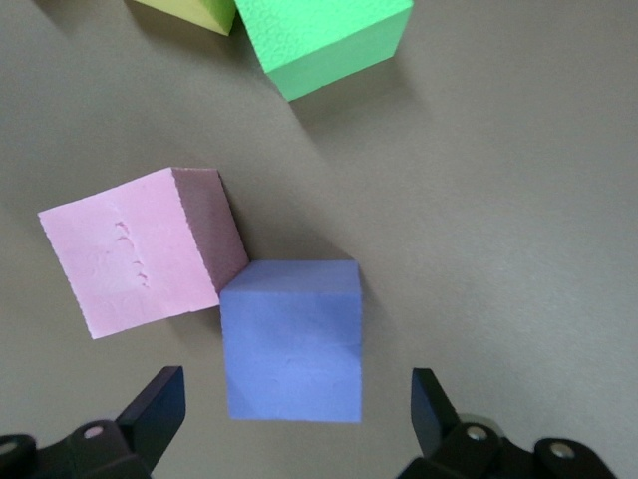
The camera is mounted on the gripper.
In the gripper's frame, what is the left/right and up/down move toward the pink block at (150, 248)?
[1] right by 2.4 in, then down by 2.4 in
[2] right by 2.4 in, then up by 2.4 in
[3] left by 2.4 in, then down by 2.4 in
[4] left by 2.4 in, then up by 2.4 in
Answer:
[4]
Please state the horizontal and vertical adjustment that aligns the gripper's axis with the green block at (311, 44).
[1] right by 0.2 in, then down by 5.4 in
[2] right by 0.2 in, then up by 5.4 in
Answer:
[2]
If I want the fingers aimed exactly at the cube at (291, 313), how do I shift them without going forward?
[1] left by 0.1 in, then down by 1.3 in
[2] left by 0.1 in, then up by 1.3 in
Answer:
[2]
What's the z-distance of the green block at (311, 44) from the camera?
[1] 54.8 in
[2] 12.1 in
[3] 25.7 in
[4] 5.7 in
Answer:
[4]
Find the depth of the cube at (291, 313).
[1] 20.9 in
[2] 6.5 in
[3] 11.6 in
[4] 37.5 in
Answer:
[2]
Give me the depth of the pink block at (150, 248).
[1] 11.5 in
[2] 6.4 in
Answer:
[2]
